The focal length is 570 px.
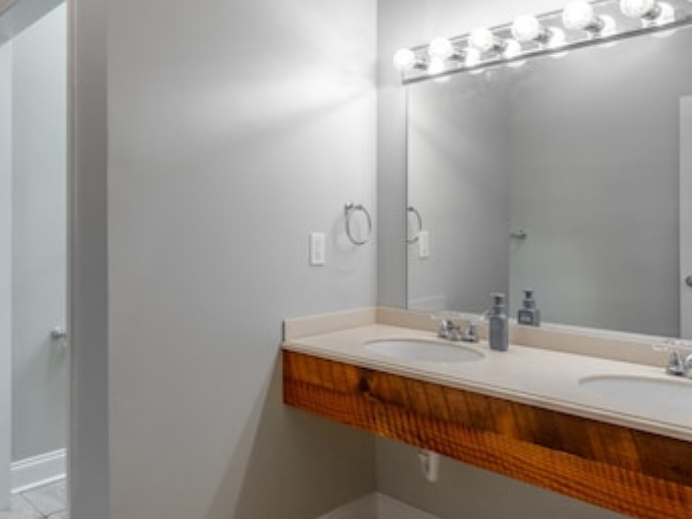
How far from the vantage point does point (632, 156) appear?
192 centimetres

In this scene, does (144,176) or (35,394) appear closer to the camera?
(144,176)

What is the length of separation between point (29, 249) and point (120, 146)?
131cm

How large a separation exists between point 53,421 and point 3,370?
17.1 inches

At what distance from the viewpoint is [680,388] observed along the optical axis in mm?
1709

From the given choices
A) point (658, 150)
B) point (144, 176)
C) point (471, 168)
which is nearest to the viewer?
point (144, 176)

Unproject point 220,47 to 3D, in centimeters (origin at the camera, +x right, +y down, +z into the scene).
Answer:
(-40, -67, 174)

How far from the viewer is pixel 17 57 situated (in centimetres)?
236

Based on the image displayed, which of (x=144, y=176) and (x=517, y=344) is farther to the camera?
(x=517, y=344)

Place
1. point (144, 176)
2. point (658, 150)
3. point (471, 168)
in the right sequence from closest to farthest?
1. point (144, 176)
2. point (658, 150)
3. point (471, 168)

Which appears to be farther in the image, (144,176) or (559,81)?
(559,81)

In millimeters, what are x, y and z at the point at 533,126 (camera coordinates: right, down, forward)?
(624, -462, 2083)

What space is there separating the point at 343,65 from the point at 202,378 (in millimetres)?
1299

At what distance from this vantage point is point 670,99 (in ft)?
6.07

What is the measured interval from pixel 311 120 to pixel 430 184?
545mm

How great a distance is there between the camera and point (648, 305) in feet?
6.22

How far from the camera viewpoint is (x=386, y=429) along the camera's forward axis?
1.80 m

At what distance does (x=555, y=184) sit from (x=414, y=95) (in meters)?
0.63

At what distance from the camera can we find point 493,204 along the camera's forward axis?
218 cm

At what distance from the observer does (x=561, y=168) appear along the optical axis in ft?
6.71

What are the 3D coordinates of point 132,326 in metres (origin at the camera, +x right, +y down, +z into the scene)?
(-0.60, 0.19, 1.54)

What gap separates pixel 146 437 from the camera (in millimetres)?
1600

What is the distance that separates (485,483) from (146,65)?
1.80 metres
